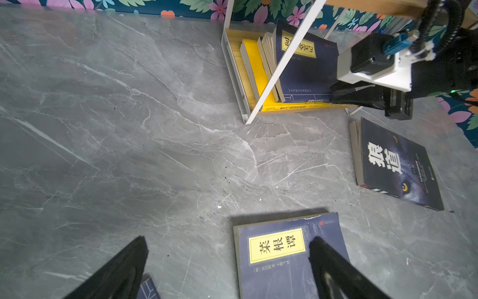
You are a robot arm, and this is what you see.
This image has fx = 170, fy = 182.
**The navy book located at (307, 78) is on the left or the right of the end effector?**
Right for the navy book located at (307, 78).

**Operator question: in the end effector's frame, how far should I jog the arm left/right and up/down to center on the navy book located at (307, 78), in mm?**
Move the gripper 136 millimeters right and 61 millimeters up.

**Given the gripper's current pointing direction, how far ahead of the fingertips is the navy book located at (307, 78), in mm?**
Approximately 256 millimeters.

